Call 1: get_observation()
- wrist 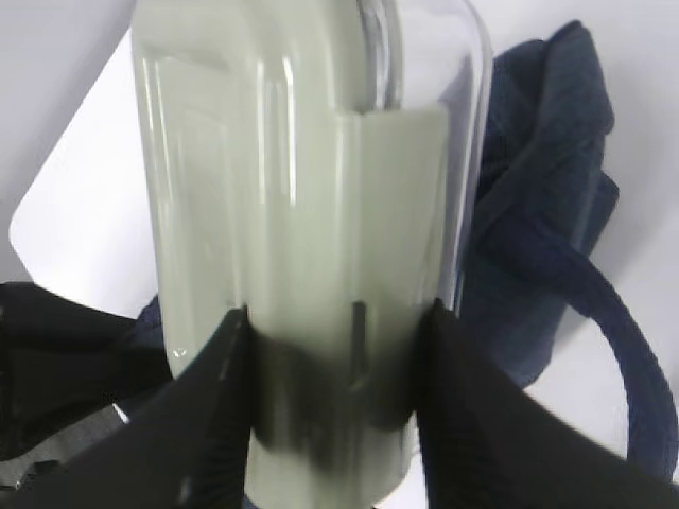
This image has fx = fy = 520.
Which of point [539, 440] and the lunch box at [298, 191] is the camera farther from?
The lunch box at [298, 191]
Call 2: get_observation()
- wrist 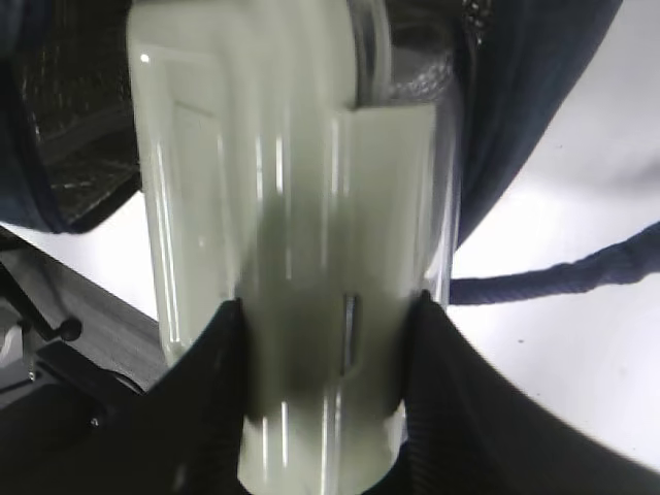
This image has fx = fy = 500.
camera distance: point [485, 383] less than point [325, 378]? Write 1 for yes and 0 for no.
1
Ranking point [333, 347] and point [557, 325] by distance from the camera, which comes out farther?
Point [557, 325]
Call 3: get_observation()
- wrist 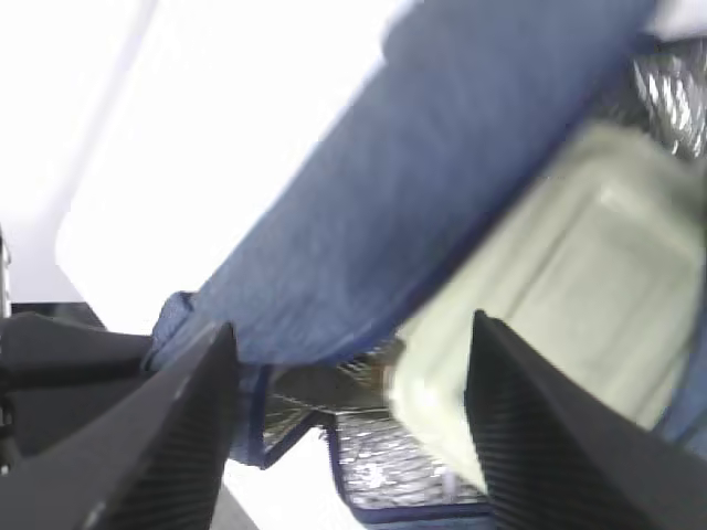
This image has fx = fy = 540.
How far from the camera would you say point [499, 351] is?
Around 10.1 centimetres
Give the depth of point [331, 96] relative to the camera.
Around 42.7 centimetres
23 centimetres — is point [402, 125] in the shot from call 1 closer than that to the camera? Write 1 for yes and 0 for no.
1
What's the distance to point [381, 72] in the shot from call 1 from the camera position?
Around 9.8 centimetres
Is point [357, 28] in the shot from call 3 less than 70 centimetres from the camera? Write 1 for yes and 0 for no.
1
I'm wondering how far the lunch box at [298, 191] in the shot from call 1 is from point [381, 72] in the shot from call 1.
Around 2.7 centimetres
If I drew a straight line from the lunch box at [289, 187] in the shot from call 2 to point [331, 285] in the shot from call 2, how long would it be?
Around 2.1 centimetres
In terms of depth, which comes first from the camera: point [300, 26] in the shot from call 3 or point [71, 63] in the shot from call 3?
Point [300, 26] in the shot from call 3
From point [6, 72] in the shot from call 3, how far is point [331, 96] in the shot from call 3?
Around 33.4 centimetres
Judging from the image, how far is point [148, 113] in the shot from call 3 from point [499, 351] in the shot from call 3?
Around 55.2 centimetres
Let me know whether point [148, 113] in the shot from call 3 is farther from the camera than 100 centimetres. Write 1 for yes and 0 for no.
0
